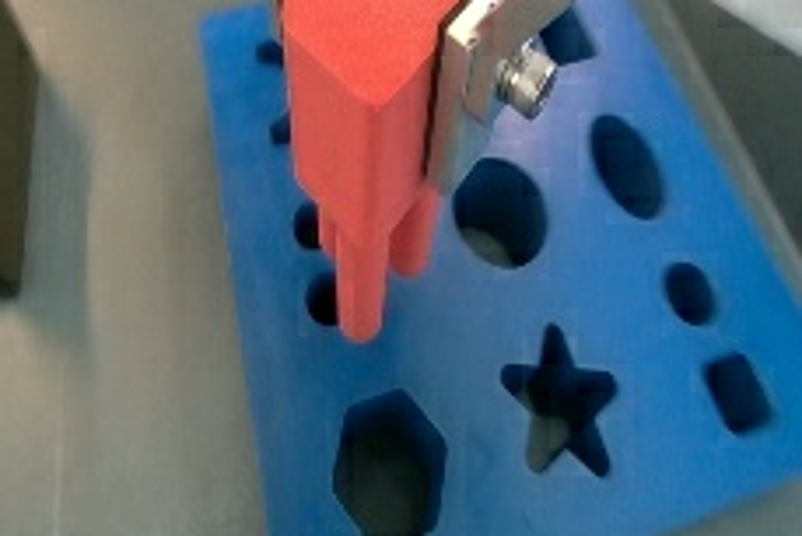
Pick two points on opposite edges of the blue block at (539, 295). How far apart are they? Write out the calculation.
Actual span ≈ 22.9 cm
Edges: (244, 335), (772, 264)
Span in pixels = √((772 − 244)² + (335 − 264)²) = 533 px
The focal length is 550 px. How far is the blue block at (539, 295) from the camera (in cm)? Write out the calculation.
Depth = focal length × actual span / span in pixels = 550 × 22.9 / 533 = 23.6 cm
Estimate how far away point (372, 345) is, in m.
0.218
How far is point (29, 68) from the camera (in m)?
0.319
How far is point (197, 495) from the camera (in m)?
0.240
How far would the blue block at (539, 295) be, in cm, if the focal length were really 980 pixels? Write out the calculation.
Depth = focal length × actual span / span in pixels = 980 × 22.9 / 533 = 42.1 cm
